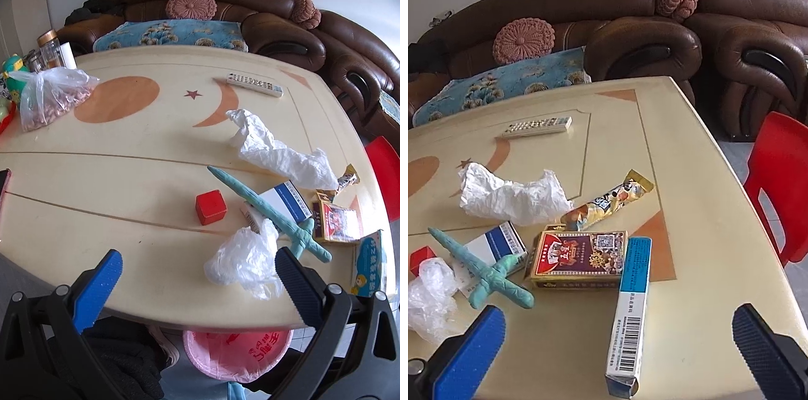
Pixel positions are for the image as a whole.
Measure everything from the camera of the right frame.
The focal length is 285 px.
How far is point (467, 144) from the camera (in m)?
0.562
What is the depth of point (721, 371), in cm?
20.1
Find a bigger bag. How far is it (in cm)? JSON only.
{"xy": [510, 197], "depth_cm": 32.5}
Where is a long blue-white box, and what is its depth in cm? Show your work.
Location: (630, 309)
Endpoints: (614, 315), (644, 318)
Span in the image = √((644 - 614)² + (318 - 315)²) = 30 px
Real span ≈ 2.0 cm
Distance = focal length · real span / span in the image = 285 · 2.0 / 30 = 19.0 cm
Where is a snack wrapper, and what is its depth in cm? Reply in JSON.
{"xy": [612, 202], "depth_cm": 32.7}
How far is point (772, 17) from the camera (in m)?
1.268
